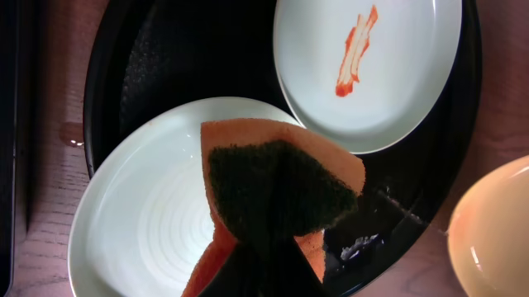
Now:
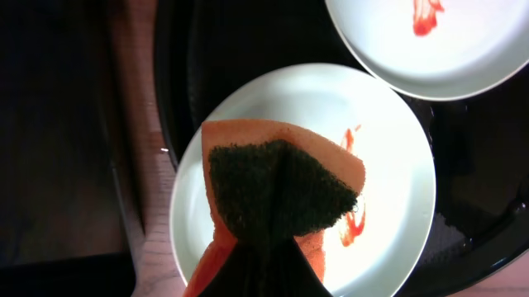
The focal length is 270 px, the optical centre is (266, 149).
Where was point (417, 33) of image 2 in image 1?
[337, 93]
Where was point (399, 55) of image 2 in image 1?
[321, 108]
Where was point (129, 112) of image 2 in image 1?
[44, 95]
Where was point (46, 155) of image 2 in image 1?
out of view
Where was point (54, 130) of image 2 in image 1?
out of view
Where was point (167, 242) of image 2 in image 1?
[55, 244]
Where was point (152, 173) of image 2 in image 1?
[56, 166]
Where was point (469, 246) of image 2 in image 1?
[341, 270]
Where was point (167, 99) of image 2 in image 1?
[97, 95]
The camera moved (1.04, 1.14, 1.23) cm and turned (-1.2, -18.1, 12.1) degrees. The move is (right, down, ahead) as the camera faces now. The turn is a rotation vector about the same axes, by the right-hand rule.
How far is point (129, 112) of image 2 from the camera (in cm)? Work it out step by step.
Same point in image 1: (44, 95)
Lens distortion: small
With the camera's turn undone = (44, 95) rotated by (1.2, 18.1, -12.1) degrees = (154, 131)
Shift in x = 154 - 129 = 25 px
Pixels from centre = 154 - 266 = -112 px
Depth = (focal length × move right - pixels from centre × move ahead) / shift = (270 × 1.04 - (-112) × 1.23) / 25 = (280.8 - (-137.76)) / 25 = 418.56 / 25 = 16.7 cm
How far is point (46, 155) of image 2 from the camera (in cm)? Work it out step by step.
Same point in image 1: out of view, so can't triangulate
Depth by eye ≈ 17.0 cm
